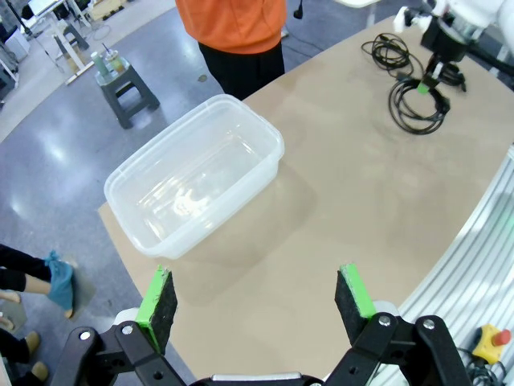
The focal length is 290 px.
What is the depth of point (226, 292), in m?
0.523
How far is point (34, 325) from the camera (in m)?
1.391
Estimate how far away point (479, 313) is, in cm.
53.9
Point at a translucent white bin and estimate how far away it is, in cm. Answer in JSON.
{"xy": [195, 174], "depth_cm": 63.8}
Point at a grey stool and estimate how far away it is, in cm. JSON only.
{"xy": [113, 88], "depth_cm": 167.8}
